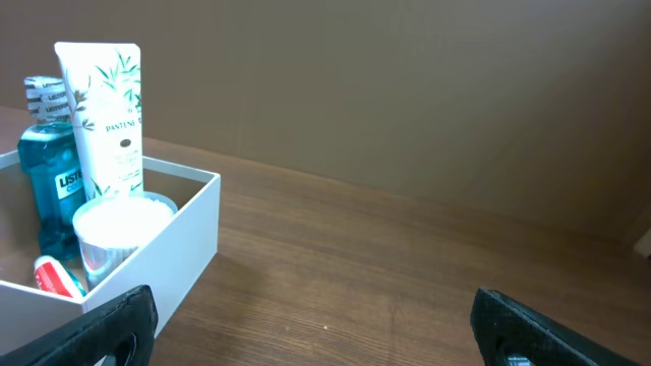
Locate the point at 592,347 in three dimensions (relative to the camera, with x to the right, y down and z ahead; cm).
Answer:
(5.0, 3.1, 6.1)

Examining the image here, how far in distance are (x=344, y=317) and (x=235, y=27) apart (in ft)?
1.552

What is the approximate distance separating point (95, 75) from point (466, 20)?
0.489m

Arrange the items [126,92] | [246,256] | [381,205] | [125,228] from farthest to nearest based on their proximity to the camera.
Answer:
1. [381,205]
2. [246,256]
3. [126,92]
4. [125,228]

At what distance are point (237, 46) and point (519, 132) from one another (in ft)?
1.633

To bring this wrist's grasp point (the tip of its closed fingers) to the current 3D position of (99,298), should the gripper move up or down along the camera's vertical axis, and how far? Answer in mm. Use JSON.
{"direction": "down", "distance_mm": 32}

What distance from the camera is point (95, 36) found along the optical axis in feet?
1.893

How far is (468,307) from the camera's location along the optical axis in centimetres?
37.9

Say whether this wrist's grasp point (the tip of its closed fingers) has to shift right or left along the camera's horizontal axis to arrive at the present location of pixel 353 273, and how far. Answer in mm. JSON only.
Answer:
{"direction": "right", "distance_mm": 37}

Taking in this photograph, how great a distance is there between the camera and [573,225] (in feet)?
2.016

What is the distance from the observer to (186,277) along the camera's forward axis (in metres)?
0.311

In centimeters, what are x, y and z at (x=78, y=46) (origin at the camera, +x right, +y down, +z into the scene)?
(-18.9, -10.5, 25.3)

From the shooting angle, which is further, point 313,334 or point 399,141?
point 399,141

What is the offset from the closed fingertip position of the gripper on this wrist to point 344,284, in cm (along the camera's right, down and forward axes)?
(2.5, 8.2, 28.3)

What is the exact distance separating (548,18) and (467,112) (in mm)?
168

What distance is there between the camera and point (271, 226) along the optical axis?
45.5cm

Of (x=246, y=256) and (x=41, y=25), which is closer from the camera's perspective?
(x=246, y=256)

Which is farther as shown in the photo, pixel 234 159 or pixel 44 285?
pixel 234 159

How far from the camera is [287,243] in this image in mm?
426

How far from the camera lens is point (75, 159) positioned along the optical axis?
0.302 metres

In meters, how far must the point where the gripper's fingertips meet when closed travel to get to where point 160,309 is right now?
0.231

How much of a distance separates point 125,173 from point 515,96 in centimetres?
56.1

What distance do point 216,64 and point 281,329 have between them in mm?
457

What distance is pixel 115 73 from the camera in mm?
284

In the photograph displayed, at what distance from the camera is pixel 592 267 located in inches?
20.12

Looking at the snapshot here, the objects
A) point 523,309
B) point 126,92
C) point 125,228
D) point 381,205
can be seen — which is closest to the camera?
point 523,309

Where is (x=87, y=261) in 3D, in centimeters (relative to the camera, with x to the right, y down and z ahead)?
(-19.0, 6.5, 26.5)
